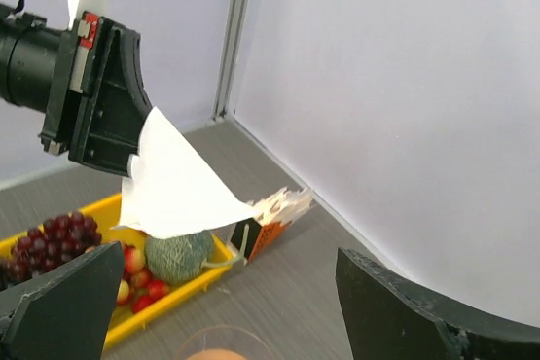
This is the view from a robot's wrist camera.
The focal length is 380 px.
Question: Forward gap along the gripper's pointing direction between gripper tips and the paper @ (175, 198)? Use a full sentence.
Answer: The forward distance from the fingertips along the gripper's axis to the paper @ (175, 198) is 0.102 m.

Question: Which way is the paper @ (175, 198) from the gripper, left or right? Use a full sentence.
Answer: From the hand's current position, the paper @ (175, 198) is to the left.

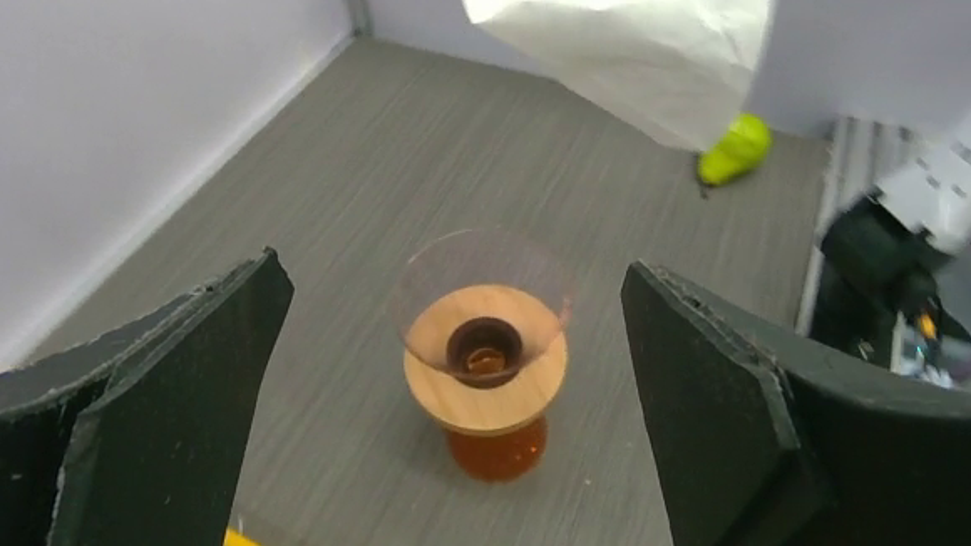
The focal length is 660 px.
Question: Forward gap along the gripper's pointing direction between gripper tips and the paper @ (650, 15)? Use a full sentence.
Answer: The forward distance from the fingertips along the gripper's axis to the paper @ (650, 15) is 0.083 m.

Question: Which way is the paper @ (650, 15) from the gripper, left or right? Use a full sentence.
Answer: From the hand's current position, the paper @ (650, 15) is to the right.

